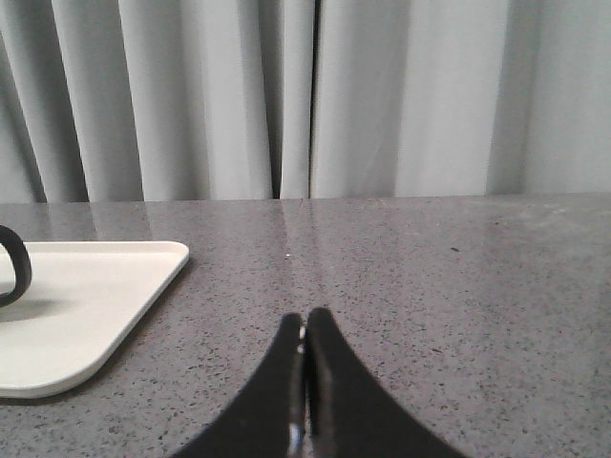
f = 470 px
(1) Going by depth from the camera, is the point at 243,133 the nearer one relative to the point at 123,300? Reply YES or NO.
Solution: NO
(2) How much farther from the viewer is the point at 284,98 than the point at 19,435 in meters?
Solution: 0.371 m
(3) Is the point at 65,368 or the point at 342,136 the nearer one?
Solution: The point at 65,368
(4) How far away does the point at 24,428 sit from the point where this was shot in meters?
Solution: 0.250 m
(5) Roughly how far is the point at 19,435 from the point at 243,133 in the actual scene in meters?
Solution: 0.456 m
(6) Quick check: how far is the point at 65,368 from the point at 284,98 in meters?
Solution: 0.425 m
